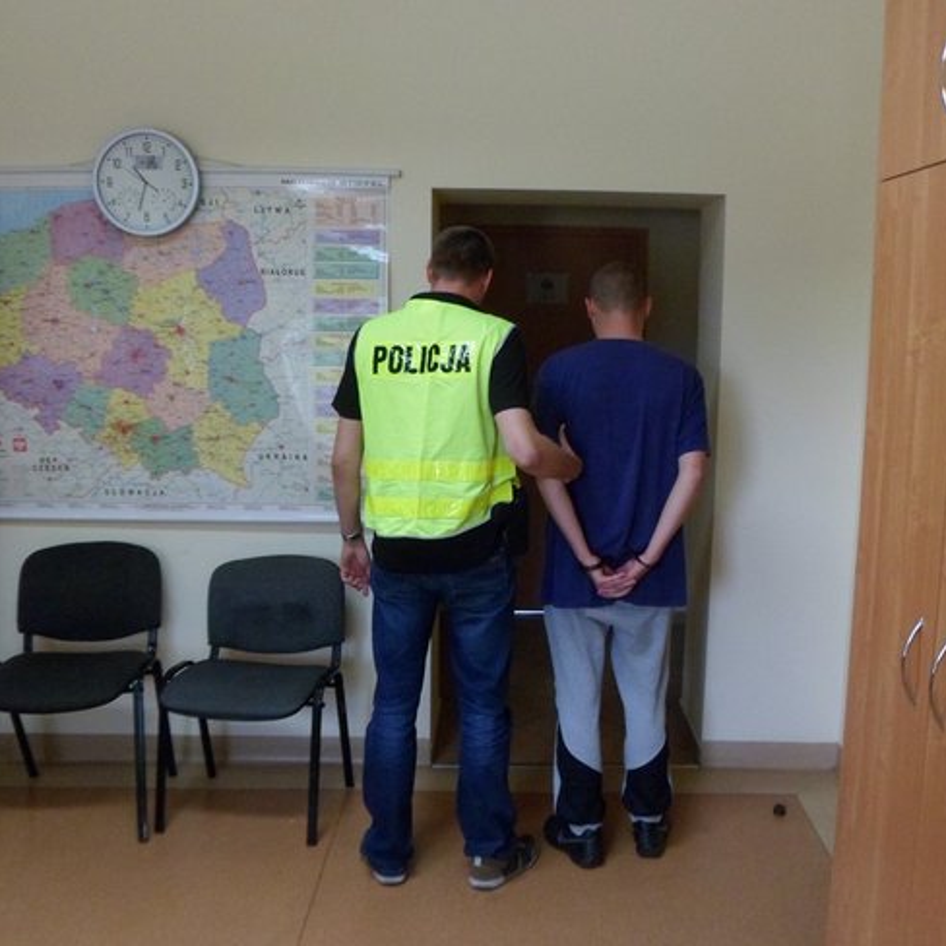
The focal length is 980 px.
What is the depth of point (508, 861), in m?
2.83
